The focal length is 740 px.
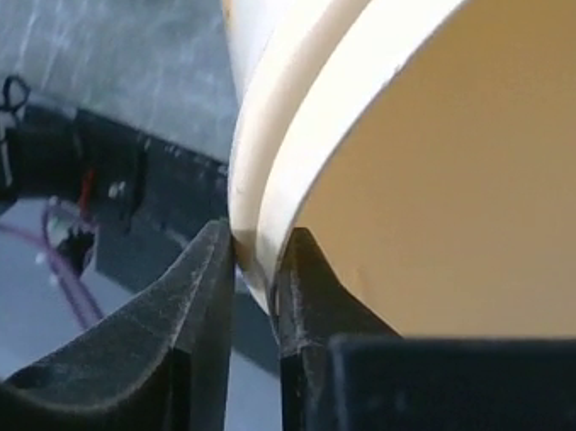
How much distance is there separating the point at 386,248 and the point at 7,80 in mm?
644

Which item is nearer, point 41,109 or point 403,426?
point 403,426

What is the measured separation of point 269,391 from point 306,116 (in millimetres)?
404

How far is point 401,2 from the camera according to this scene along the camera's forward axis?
0.093 metres

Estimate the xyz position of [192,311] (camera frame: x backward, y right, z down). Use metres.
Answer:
(-0.096, -0.012, 0.012)

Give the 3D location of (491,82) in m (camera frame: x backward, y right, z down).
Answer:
(-0.190, 0.053, -0.035)

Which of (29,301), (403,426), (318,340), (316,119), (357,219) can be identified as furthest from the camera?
(29,301)

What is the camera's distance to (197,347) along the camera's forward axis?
3.64 inches

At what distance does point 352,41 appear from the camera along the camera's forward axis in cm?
10.1

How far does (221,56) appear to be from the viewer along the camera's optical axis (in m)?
0.509

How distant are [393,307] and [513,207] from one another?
46mm

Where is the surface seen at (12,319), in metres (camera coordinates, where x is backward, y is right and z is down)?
(-0.761, -0.280, 0.105)

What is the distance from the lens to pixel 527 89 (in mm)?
193

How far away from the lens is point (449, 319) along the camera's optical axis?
0.643ft

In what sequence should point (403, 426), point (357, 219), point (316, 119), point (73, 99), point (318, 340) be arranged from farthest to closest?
1. point (73, 99)
2. point (357, 219)
3. point (316, 119)
4. point (318, 340)
5. point (403, 426)

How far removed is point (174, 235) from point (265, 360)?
12.3cm

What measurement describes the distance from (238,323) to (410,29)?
1.402 ft

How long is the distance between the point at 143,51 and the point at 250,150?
1.580 feet

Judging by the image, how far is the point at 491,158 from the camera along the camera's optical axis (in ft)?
0.647

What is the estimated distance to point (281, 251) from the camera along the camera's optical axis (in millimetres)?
125

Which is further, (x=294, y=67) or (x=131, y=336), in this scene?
(x=294, y=67)

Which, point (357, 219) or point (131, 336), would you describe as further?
point (357, 219)

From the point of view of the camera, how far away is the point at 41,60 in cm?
69.7
